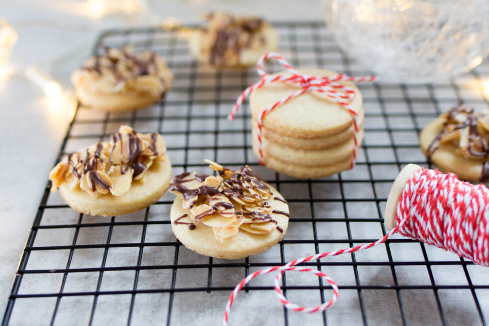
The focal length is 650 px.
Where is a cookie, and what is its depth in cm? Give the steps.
Pixel: (115, 174)
Opposite edges: (52, 191), (168, 160)
Size in pixels = √((168 − 52)² + (191 − 160)²) = 120 px
Actual size ≈ 6.1 cm
Depth = focal length × actual size / size in pixels = 650 × 6.1 / 120 = 33.0 cm
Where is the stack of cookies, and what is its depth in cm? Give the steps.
Pixel: (305, 129)
Opposite edges: (251, 110), (359, 145)
Size in pixels = √((359 − 251)² + (145 − 110)²) = 114 px
Actual size ≈ 5.8 cm
Depth = focal length × actual size / size in pixels = 650 × 5.8 / 114 = 33.1 cm
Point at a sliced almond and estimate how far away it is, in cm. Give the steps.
Pixel: (217, 220)
Opposite edges: (198, 220), (235, 221)
Size in pixels = √((235 − 198)² + (221 − 220)²) = 37 px
Actual size ≈ 1.7 cm
Depth = focal length × actual size / size in pixels = 650 × 1.7 / 37 = 29.9 cm
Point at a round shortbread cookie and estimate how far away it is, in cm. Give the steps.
Pixel: (232, 244)
Opposite edges: (176, 236), (286, 230)
Size in pixels = √((286 − 176)² + (236 − 230)²) = 110 px
Actual size ≈ 5.1 cm
Depth = focal length × actual size / size in pixels = 650 × 5.1 / 110 = 30.1 cm
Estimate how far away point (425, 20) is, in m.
0.348
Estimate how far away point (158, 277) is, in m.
0.310
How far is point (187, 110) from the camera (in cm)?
40.9
